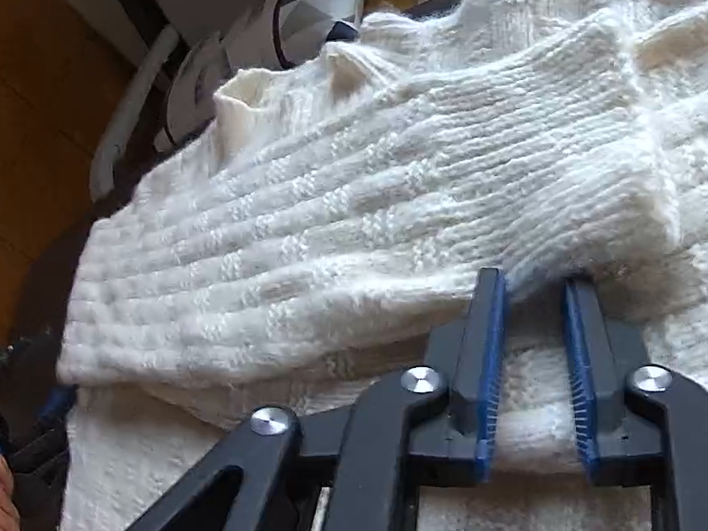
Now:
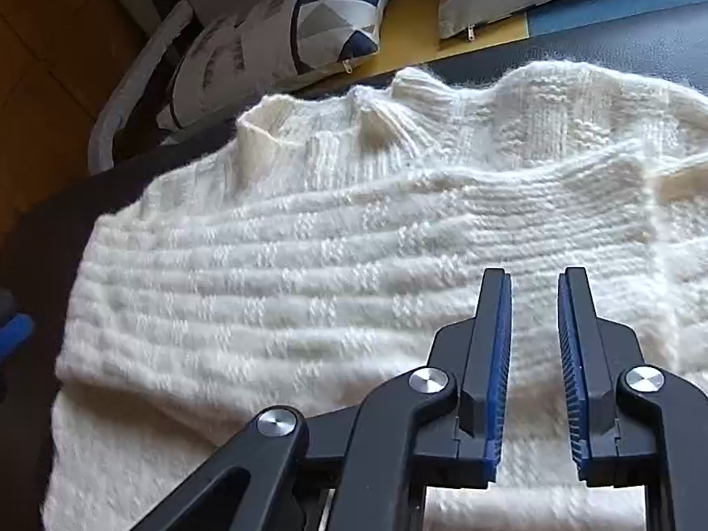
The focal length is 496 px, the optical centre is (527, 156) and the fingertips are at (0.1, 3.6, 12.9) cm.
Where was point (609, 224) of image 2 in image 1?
[586, 96]
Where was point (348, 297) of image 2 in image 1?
[319, 227]
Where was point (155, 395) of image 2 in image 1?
[144, 378]
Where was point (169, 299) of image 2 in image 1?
[155, 278]
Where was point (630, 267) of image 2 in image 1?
[612, 134]
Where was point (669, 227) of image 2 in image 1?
[651, 95]
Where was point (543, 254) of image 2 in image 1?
[518, 140]
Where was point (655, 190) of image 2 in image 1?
[632, 57]
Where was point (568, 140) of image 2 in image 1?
[535, 37]
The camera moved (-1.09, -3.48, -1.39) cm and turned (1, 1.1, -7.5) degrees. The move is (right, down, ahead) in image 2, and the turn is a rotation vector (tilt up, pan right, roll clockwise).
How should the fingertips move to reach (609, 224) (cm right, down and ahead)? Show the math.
Same point in image 1: (586, 96)
Lens distortion: small
Corrected for the turn = (586, 96) rotated by (-1, -1.1, 7.5) degrees = (583, 112)
Disparity in y = 112 − 224 = -112 px
Pixels from centre = 112 − 156 = -44 px
Depth = (focal length × move down − pixels from centre × move ahead) / disparity = (496 × (-3.48) − (-44) × (-1.39)) / (-112) = (-1726.08 − 61.16) / (-112) = -1787.24 / (-112) = 16.0 cm
Right of the camera = (x − centre x) × depth / focal length = (609 − 527) × 16.0 / 496 = 2.6 cm
Down from the camera = (y − centre y) × depth / focal length = (224 − 156) × 16.0 / 496 = 2.2 cm
Offset = (right, down, depth) − fingertips = (2.6, 2.2, 16.0) − (0.1, 3.6, 12.9) = (2.5, -1.4, 3.1) cm
Would closing now pinch that exact spot? no
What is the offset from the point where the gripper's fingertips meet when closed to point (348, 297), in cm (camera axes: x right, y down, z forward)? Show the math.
Same point in image 1: (319, 227)
Lens distortion: too large to triangulate
Depth by eye ≈ 17.2 cm
Right of the camera ≈ -6.7 cm
Down from the camera ≈ 5.3 cm
Offset = (right, down, depth) − fingertips = (-6.7, 5.3, 17.2) − (0.1, 3.6, 12.9) = (-6.8, 1.7, 4.3) cm
Would closing now pinch that exact spot? no
